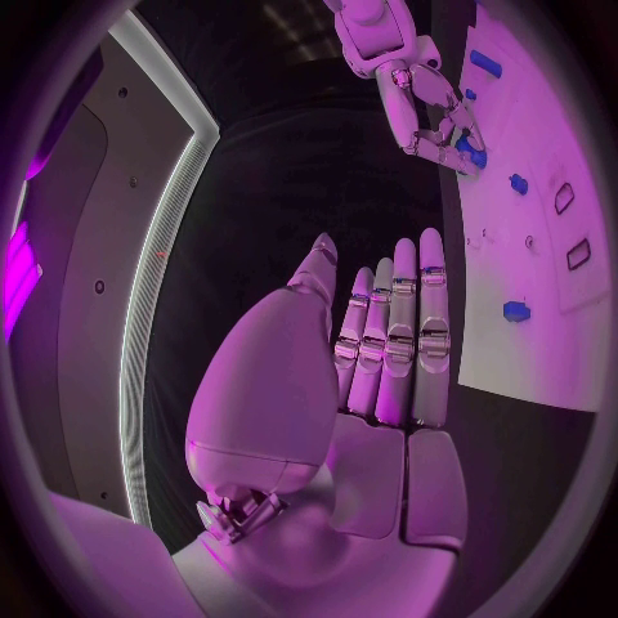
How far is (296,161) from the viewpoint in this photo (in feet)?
2.277

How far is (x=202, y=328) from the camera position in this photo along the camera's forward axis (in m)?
0.699

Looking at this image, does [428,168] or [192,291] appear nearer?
[428,168]

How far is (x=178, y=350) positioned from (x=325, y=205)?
2.932 feet

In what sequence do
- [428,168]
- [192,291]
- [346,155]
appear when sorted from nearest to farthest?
1. [428,168]
2. [346,155]
3. [192,291]

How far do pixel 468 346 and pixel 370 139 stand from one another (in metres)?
0.754

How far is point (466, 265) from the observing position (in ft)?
0.668

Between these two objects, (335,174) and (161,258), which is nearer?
(335,174)

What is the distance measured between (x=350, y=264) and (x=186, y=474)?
1.137 m

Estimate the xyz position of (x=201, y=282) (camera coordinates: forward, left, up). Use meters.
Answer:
(0.753, 0.544, 0.103)

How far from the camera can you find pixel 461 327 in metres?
0.197

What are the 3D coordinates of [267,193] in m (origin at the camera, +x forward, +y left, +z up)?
(0.711, 0.205, 0.416)

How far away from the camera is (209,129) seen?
0.969m

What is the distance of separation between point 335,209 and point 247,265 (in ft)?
1.253

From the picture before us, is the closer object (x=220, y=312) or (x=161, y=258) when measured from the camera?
(x=220, y=312)

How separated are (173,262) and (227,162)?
61.6 cm

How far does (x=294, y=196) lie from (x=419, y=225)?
481mm

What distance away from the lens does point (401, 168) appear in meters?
0.535

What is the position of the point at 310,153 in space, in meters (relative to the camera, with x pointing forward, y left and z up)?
(0.678, 0.008, 0.563)

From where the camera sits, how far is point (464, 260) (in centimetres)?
21.2

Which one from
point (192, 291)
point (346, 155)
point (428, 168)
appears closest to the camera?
point (428, 168)

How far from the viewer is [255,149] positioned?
0.817 meters

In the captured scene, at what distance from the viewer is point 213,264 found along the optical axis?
746 mm
